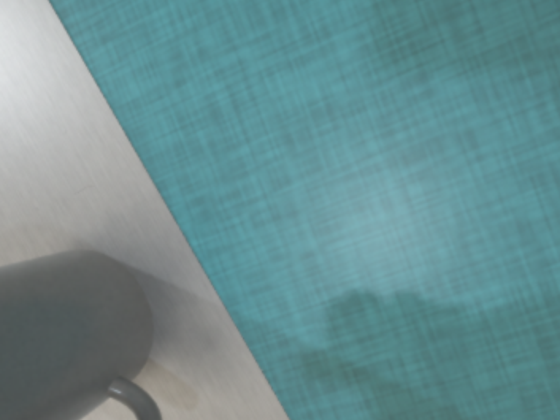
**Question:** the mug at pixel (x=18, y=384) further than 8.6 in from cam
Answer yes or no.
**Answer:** No

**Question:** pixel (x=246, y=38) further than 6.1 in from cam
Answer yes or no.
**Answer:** Yes

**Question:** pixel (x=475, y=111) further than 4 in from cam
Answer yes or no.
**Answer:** Yes

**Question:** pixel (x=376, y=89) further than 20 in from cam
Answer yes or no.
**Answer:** No

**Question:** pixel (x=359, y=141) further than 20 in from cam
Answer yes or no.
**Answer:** No

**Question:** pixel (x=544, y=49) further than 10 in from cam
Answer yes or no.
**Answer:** No

